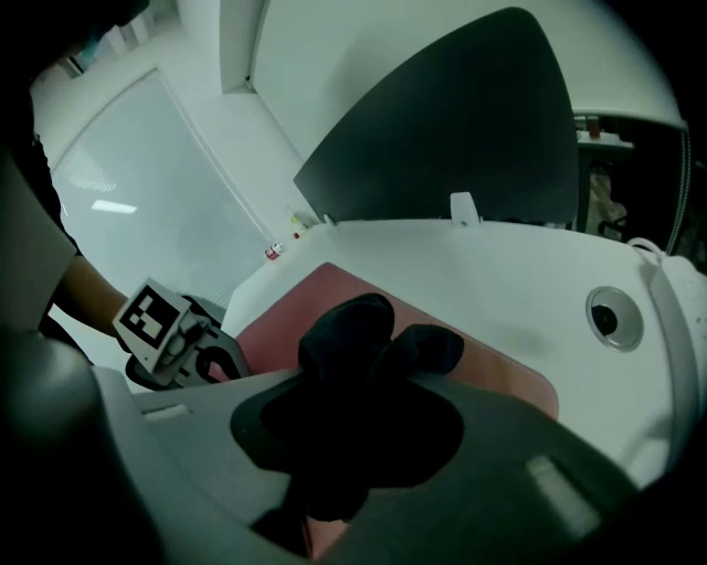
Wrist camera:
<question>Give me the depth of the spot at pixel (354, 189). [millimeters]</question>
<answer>~392 mm</answer>
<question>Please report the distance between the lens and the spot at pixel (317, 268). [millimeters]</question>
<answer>~395 mm</answer>
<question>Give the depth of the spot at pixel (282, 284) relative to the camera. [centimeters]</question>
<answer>~44.8 cm</answer>
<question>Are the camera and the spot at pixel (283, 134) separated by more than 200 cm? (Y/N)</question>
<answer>N</answer>
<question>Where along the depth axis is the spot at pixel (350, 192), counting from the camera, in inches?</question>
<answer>~16.3 in</answer>
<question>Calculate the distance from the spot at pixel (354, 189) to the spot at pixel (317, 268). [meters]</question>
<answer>~0.220 m</answer>
